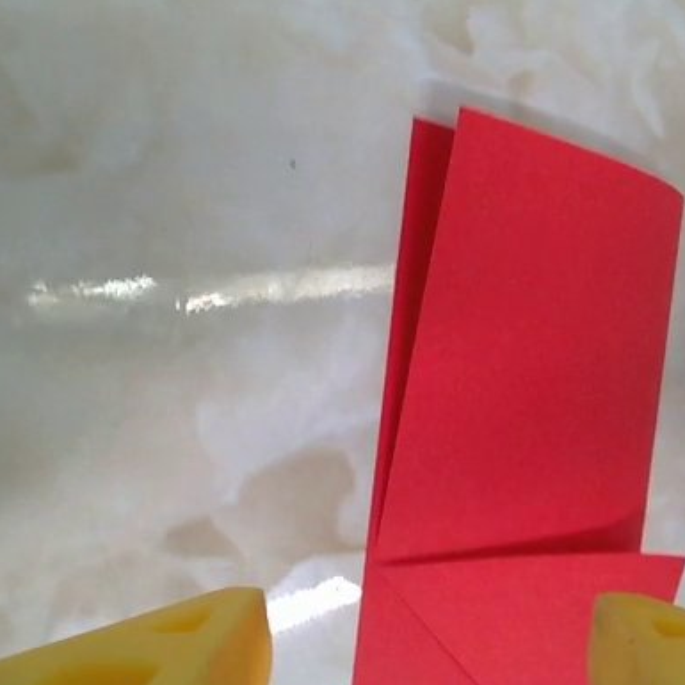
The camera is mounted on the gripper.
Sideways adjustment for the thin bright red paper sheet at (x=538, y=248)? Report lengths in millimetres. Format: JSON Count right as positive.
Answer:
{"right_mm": 26}
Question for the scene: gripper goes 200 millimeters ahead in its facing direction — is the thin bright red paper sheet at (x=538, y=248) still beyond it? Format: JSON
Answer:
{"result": false}
